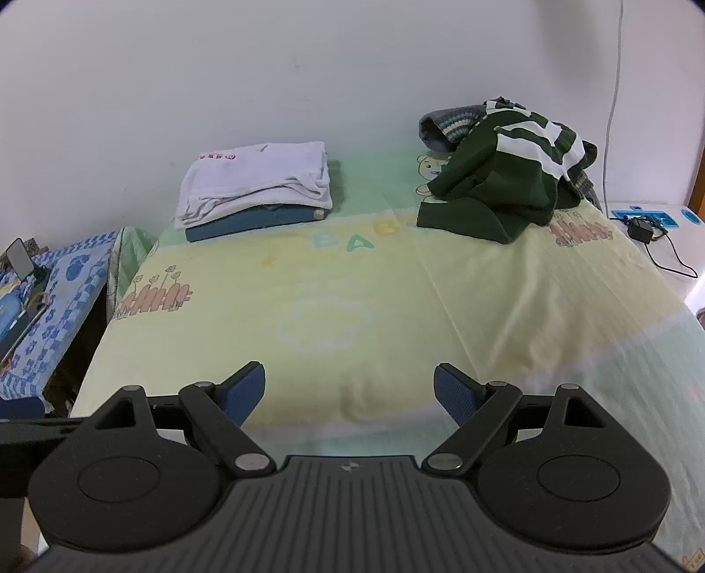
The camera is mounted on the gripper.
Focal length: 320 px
- depth of point (198,270)
- 42.4 centimeters
- depth of point (568,310)
- 30.1 centimeters
- depth of point (549,418)
- 6.7 centimeters
- depth of point (141,246)
- 60.8 centimeters
- depth of point (320,277)
- 38.9 centimeters
- depth of point (383,318)
- 33.0 centimeters
- please estimate depth for point (486,86)
- 55.6 centimeters
- How far is point (549,418) located from point (486,86)?
- 70.6 centimeters
